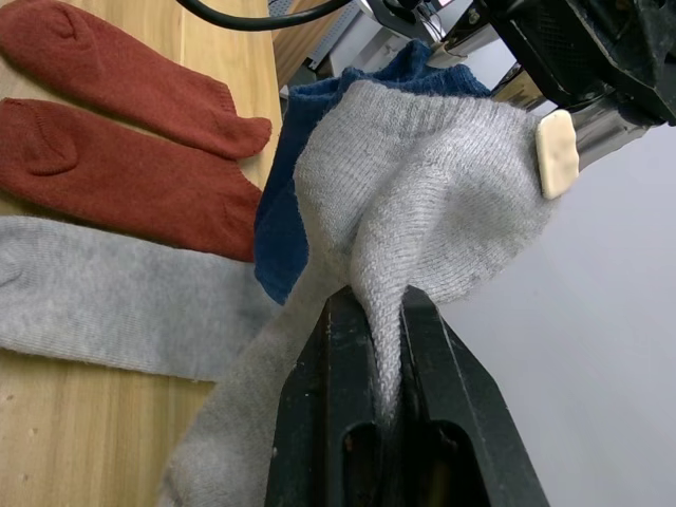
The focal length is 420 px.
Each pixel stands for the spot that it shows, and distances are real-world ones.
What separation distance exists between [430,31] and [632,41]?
1.113 metres

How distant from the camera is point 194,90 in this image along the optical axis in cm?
34.2

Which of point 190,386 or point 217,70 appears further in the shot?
point 217,70

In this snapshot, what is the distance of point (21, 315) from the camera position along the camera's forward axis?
0.654ft

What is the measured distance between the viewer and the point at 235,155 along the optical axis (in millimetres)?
336

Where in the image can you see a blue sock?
(284, 189)

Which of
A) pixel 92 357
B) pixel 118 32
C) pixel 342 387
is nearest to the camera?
pixel 342 387

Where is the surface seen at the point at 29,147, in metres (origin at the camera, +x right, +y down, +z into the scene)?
(-0.175, -0.058, 0.230)

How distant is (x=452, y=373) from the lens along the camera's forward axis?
0.208 ft

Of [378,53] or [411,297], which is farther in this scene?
[378,53]

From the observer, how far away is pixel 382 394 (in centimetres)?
6.7

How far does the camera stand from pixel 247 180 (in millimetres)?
335

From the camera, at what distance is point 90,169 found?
9.82 inches

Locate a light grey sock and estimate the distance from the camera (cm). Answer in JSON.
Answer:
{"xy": [424, 200], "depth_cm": 8.8}

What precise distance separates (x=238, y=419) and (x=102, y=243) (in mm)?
185

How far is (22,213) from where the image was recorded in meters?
0.225

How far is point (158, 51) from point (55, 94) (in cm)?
10.0

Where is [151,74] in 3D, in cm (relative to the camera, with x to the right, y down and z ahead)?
(-14.4, -13.5, 31.6)

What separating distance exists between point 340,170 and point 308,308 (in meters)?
0.036
